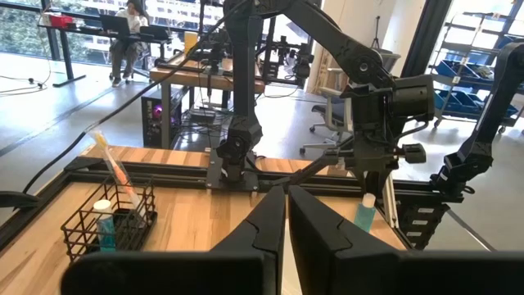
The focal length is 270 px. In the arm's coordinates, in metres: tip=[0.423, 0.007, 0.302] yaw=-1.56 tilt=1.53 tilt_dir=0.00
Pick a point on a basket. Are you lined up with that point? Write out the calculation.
Basket: pixel (133, 225)
Spot straight below the gripper: below the image
Gap right in the image ≈ -0.208 m
Gap up in the image ≈ 0.284 m
Image right, in the arm's axes = (cos(yaw), sin(yaw)) = (cos(-1.56), sin(-1.56)) = (0.011, -1.000)
Image up, in the arm's axes = (-sin(yaw), cos(yaw)) = (1.000, 0.011)
Move = gap right * image right + gap up * image up = -0.208 * (0.011, -1.000) + 0.284 * (1.000, 0.011) = (0.282, 0.211) m
New position = tip + move = (0.423, 0.007) + (0.282, 0.211) = (0.705, 0.218) m
Length of the move = sqrt(0.282^2 + 0.211^2) = 0.352 m
Lined up (within 0.02 m)? 0.352 >= 0.02, so no
